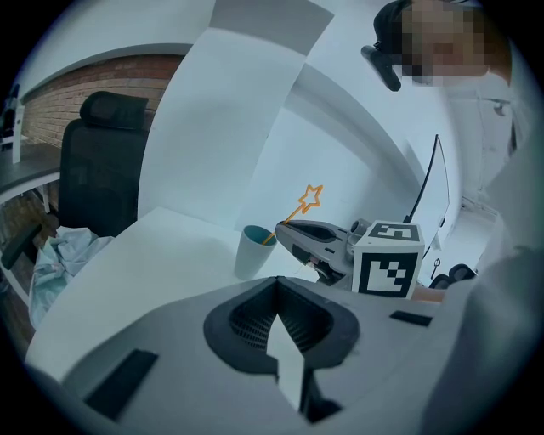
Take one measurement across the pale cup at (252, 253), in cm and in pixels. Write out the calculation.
Actual size ≈ 6.6 cm
Endpoints: (237, 248), (267, 258)
Size in pixels = sqrt((267 - 237)^2 + (258 - 248)^2) = 32 px
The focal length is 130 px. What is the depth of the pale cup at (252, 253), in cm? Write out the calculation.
Distance from the camera = focal length * actual size / size in pixels = 130 * 6.6 / 32 = 26.8 cm
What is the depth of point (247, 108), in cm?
32.2
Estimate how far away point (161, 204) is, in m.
0.379
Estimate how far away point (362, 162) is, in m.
0.639
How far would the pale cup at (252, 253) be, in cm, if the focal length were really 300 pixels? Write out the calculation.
Distance from the camera = focal length * actual size / size in pixels = 300 * 6.6 / 32 = 61.9 cm
